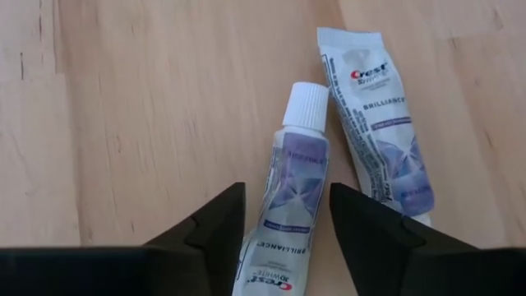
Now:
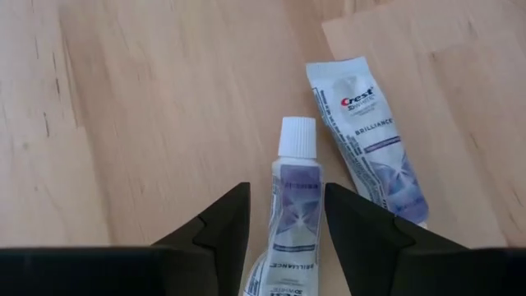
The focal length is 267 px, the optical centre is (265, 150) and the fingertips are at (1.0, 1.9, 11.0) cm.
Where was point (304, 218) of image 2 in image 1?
[302, 196]
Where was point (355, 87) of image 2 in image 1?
[368, 61]
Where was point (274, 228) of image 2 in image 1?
[268, 204]
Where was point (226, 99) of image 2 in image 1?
[226, 63]
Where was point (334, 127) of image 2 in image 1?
[340, 100]
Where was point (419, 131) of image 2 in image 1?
[430, 118]
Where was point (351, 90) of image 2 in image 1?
[363, 64]
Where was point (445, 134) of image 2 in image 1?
[457, 124]
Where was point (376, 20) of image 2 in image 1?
out of view
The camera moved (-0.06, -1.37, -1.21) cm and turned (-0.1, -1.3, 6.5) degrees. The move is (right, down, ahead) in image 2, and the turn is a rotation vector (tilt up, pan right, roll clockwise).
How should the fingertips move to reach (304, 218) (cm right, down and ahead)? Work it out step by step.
Same point in image 1: (302, 196)
Lens distortion: small
Corrected for the turn = (302, 196) rotated by (0.1, 1.3, -6.5) degrees = (313, 191)
Parallax in y = 191 - 218 = -27 px
Pixels from centre = 191 - 150 = 41 px
Depth = (focal length × move down - pixels from centre × move ahead) / parallax = (267 × (-1.37) - 41 × (-1.21)) / (-27) = (-365.79 - (-49.61)) / (-27) = -316.18 / (-27) = 11.7 cm
Right of the camera = (x - centre x) × depth / focal length = (304 - 265) × 11.7 / 267 = 1.7 cm
Down from the camera = (y - centre y) × depth / focal length = (218 - 150) × 11.7 / 267 = 3.0 cm
Offset = (right, down, depth) - fingertips = (1.7, 3.0, 11.7) - (1.0, 1.9, 11.0) = (0.7, 1.1, 0.7) cm
If I closed now, would that point be between the fingertips? maybe
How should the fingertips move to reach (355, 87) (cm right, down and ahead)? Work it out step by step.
Same point in image 1: (368, 61)
Lens distortion: small
Corrected for the turn = (368, 61) rotated by (0.1, 1.3, -6.5) degrees = (364, 48)
Parallax in y = 48 - 87 = -39 px
Pixels from centre = 48 - 150 = -102 px
Depth = (focal length × move down - pixels from centre × move ahead) / parallax = (267 × (-1.37) - (-102) × (-1.21)) / (-39) = (-365.79 - 123.42) / (-39) = -489.21 / (-39) = 12.5 cm
Right of the camera = (x - centre x) × depth / focal length = (355 - 265) × 12.5 / 267 = 4.2 cm
Down from the camera = (y - centre y) × depth / focal length = (87 - 150) × 12.5 / 267 = -2.9 cm
Offset = (right, down, depth) - fingertips = (4.2, -2.9, 12.5) - (1.0, 1.9, 11.0) = (3.2, -4.8, 1.5) cm
If I closed now, would that point be between the fingertips? no
